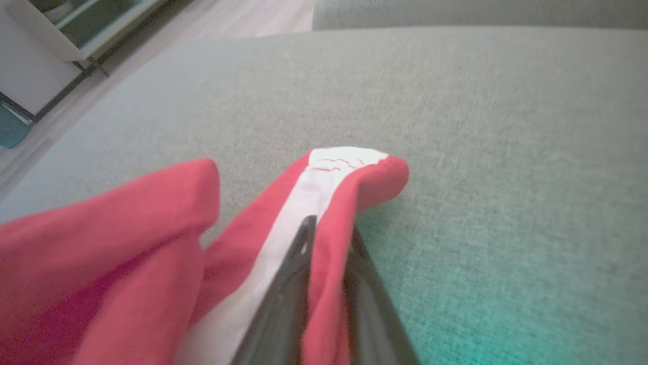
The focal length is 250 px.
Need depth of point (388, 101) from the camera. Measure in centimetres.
approx. 15.9 centimetres

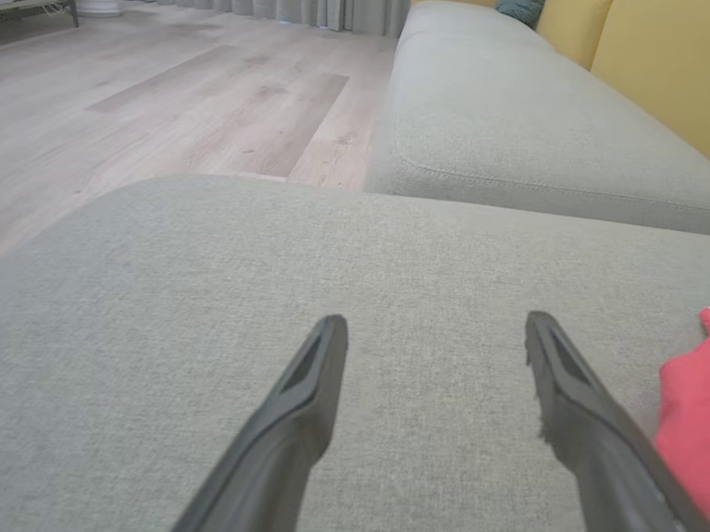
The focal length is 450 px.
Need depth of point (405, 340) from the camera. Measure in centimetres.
approx. 24.6 centimetres

